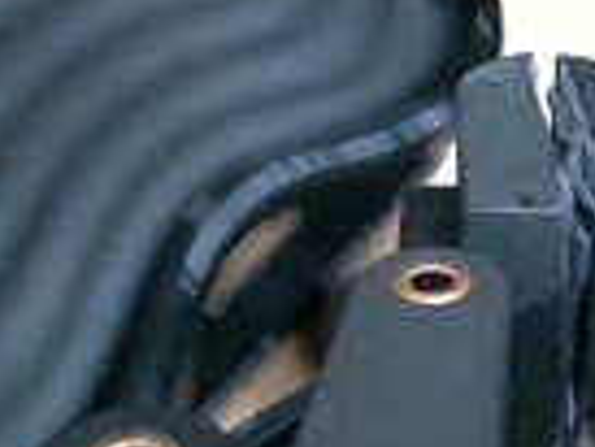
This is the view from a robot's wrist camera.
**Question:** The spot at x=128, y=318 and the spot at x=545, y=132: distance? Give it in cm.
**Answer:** 18.9cm.

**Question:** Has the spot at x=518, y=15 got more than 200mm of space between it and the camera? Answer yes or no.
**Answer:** Yes.

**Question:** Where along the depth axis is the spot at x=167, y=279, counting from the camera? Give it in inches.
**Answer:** 10.5in.

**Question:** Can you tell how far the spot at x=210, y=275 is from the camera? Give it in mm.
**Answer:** 270mm.

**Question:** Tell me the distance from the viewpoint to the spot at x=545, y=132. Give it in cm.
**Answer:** 9.2cm.

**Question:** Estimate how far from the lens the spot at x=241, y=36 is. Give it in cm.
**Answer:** 29.6cm.

